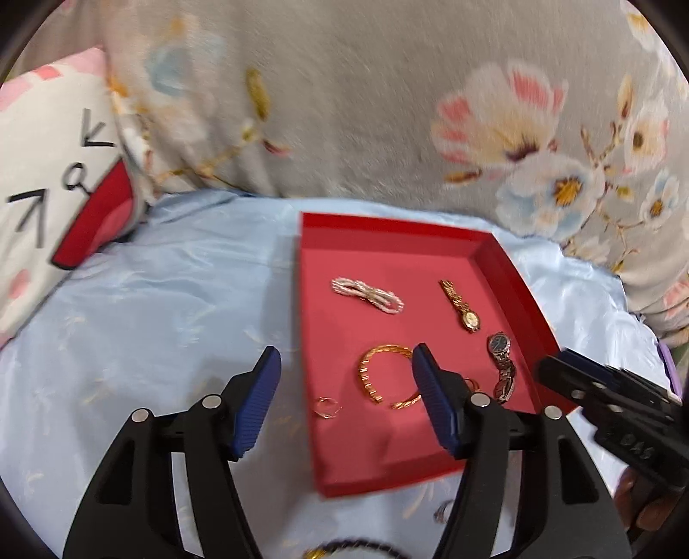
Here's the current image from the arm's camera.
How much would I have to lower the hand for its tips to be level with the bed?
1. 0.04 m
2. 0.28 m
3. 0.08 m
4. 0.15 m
3
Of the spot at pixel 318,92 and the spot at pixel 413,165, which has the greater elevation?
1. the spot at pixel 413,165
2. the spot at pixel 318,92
2
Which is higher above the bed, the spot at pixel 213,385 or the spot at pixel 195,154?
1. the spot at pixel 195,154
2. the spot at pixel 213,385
1
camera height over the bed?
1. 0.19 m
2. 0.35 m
1
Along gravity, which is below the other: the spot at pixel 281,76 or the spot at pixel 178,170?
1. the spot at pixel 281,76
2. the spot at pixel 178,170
2
